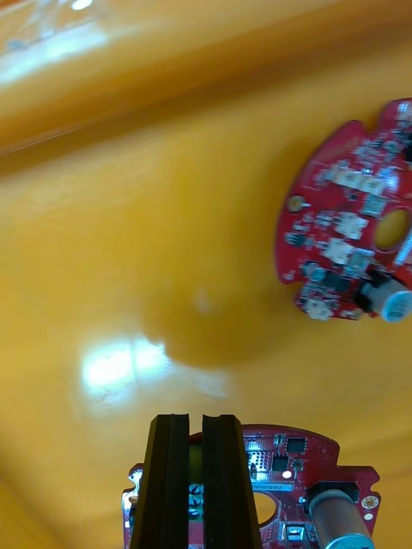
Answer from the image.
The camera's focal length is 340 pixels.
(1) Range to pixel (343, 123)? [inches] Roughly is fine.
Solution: 5 inches
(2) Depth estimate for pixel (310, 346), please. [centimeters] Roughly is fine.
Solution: 17 centimeters
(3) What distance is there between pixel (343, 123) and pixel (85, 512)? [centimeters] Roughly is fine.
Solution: 27 centimeters
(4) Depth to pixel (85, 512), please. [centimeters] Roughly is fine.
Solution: 22 centimeters
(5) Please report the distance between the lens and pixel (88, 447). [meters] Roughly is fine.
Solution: 0.19 meters
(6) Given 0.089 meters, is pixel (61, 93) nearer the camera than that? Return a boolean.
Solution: False
